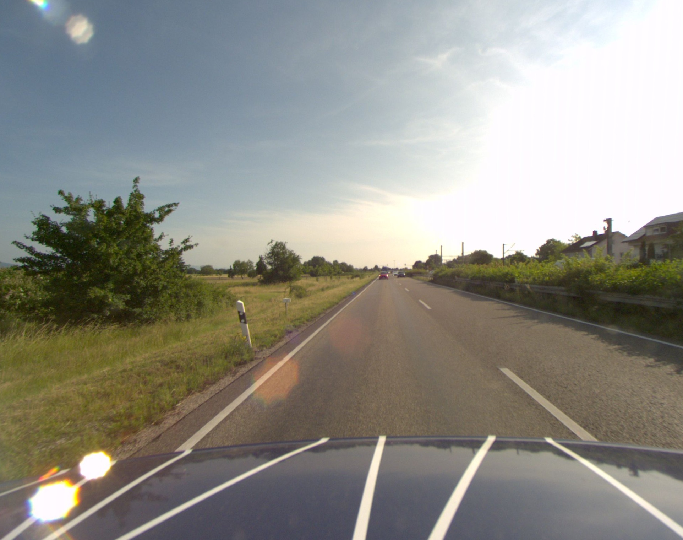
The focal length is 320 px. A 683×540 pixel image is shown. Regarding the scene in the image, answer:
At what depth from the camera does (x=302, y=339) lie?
8422 millimetres

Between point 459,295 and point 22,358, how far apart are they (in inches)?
720

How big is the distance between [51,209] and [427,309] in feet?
48.9

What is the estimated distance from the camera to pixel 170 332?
1511 cm

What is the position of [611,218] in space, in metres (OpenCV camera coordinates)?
(28.00, -5.27, 29.95)

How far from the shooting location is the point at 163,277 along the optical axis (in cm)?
1536

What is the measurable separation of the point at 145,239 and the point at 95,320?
11.4 feet

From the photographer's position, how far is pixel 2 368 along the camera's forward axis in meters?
9.41

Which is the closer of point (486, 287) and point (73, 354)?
point (73, 354)

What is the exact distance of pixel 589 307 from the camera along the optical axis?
9.22m

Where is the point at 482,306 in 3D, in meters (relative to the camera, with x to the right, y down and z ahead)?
(6.18, 1.59, 13.24)

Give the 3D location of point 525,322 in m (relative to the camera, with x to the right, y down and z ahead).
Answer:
(5.64, 1.59, 9.11)

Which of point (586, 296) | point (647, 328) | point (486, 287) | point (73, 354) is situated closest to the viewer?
point (647, 328)

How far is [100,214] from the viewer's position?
14320 mm

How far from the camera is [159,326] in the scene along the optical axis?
15314 millimetres

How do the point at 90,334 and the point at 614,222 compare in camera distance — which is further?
the point at 614,222

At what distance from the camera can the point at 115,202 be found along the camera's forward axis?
45.5ft

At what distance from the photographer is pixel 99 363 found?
952 centimetres

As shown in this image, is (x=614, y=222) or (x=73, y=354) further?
(x=614, y=222)

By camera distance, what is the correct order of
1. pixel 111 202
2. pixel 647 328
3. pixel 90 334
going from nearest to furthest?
pixel 647 328 < pixel 90 334 < pixel 111 202

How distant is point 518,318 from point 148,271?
13.5 metres

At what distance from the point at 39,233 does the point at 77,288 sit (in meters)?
2.31

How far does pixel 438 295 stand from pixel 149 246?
15.0 metres
